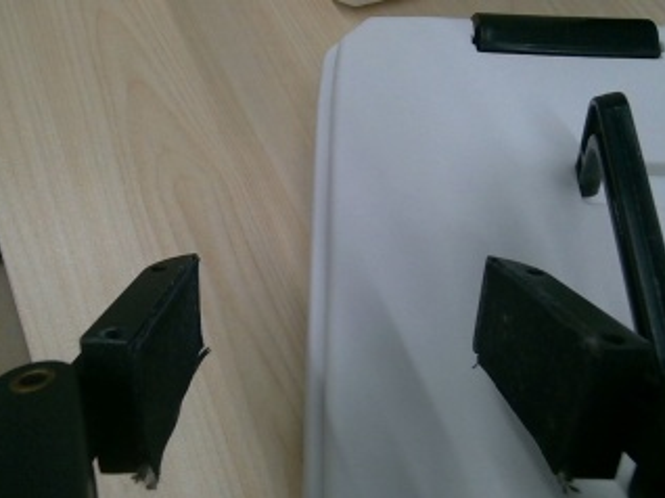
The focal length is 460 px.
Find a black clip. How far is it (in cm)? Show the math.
Pixel: (569, 34)
Opposite edges: (472, 32), (656, 40)
Size in pixels = √((656 − 472)² + (40 − 32)²) = 184 px
Physical size ≈ 6.9 cm
Distance from the camera = focal length × physical size ÷ size in pixels = 460 × 6.9 ÷ 184 = 17.2 cm
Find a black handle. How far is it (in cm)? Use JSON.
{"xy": [624, 178], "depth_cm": 10.9}
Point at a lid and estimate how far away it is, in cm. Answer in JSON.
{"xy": [479, 157], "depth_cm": 15.4}
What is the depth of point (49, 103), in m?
0.19
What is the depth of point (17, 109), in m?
0.19
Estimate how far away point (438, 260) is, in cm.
14.2
